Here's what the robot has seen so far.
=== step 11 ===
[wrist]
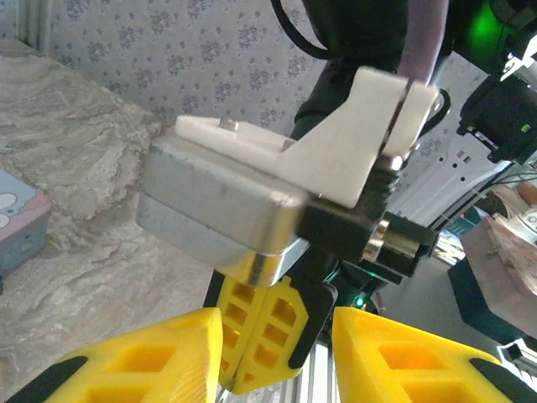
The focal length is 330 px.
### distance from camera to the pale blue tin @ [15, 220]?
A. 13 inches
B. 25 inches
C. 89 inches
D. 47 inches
A. 13 inches

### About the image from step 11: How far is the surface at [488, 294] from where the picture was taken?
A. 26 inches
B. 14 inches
A. 26 inches

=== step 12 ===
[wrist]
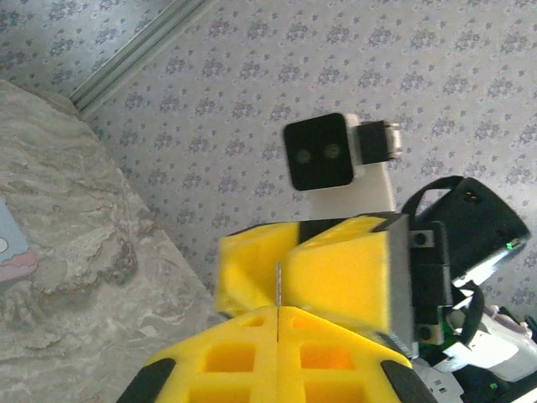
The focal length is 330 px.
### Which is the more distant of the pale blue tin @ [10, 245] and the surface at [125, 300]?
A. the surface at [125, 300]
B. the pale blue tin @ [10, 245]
A. the surface at [125, 300]

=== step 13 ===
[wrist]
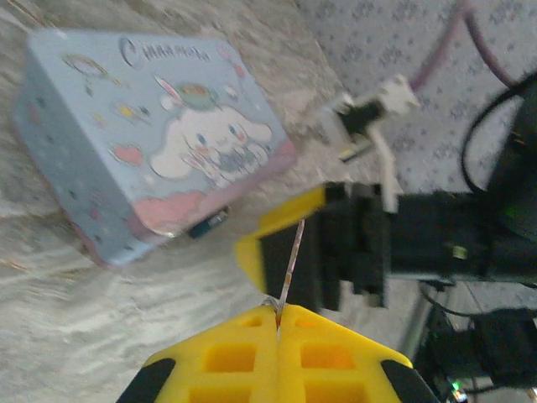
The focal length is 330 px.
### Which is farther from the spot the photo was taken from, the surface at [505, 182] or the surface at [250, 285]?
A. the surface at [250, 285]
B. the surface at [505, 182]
A. the surface at [250, 285]

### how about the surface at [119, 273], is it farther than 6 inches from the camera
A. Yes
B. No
A. Yes

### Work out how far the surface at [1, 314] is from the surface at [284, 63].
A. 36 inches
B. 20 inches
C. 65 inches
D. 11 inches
B. 20 inches

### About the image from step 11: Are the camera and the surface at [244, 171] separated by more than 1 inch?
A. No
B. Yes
B. Yes

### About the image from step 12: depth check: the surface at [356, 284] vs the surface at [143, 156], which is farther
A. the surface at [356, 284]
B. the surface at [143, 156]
B. the surface at [143, 156]

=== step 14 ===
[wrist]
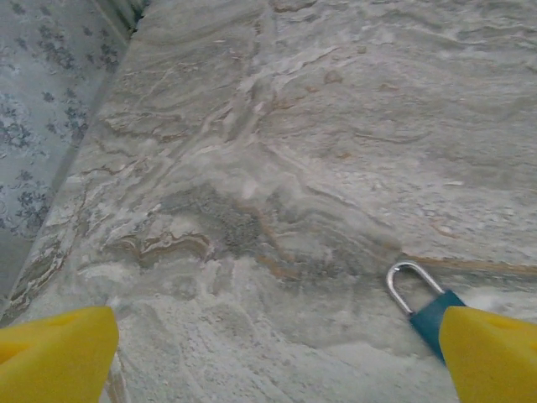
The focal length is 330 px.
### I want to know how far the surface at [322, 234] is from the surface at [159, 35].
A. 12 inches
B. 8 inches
A. 12 inches

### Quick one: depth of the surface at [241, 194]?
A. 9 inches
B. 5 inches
A. 9 inches

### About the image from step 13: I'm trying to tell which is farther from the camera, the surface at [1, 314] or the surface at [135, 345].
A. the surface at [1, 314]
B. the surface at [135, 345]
B. the surface at [135, 345]

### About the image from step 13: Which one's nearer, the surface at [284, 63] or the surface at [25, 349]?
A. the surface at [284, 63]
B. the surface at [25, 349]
B. the surface at [25, 349]

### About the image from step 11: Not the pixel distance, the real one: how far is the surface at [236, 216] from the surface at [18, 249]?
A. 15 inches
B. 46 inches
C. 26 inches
A. 15 inches

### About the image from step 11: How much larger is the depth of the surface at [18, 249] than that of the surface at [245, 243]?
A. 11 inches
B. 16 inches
A. 11 inches

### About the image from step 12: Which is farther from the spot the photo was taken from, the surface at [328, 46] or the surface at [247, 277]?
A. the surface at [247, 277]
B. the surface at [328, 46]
B. the surface at [328, 46]

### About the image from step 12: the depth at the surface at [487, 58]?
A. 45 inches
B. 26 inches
B. 26 inches

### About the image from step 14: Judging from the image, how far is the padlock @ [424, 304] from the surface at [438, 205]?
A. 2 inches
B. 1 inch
A. 2 inches

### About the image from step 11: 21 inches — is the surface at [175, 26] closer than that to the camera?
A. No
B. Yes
A. No

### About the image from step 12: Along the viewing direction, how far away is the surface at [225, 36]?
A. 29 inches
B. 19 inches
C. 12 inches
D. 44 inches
A. 29 inches

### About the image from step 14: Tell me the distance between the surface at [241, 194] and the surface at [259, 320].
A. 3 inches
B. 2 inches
A. 3 inches

